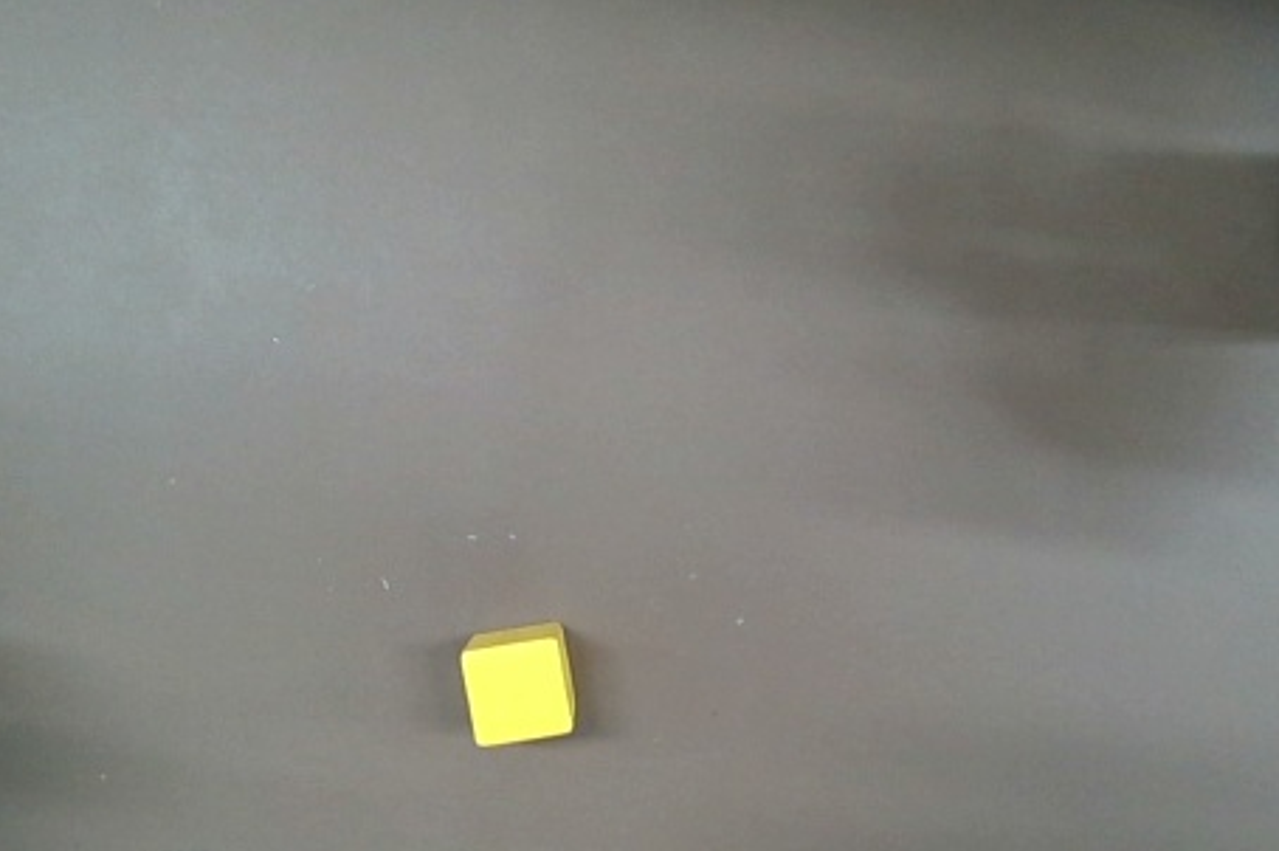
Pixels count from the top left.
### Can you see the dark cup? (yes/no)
No.

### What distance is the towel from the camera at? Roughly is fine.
No towel in view, so I can't say.

